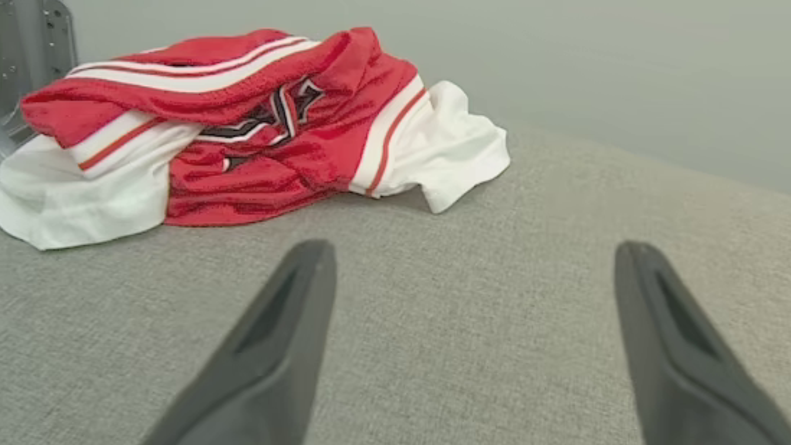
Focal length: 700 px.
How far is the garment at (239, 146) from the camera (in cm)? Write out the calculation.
Actual span ≈ 9.2 cm
Opposite edges: (229, 38), (246, 222)
Span in pixels = √((246 − 229)² + (222 − 38)²) = 185 px
Depth = focal length × actual span / span in pixels = 700 × 9.2 / 185 = 34.8 cm
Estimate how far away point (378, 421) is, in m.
0.248
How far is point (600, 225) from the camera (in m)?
0.373
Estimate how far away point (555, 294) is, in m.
0.318
